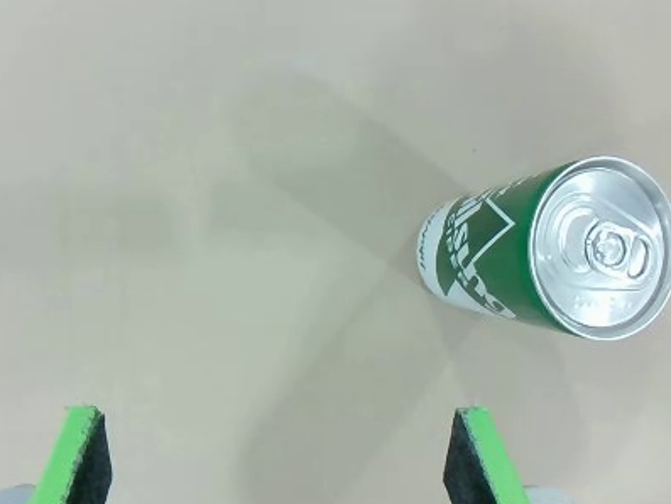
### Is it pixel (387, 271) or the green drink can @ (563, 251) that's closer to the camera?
green drink can @ (563, 251)

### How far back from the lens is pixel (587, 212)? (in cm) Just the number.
17.0

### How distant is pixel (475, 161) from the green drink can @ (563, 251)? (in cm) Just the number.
14.7

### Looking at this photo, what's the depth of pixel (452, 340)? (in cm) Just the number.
30.9

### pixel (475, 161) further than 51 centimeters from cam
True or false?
false

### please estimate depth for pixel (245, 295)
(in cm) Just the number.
29.1

